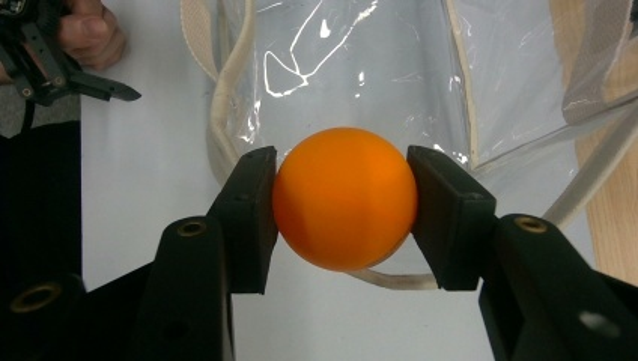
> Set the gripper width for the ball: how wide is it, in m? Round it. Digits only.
0.04
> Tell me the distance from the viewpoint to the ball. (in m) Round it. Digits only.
0.09
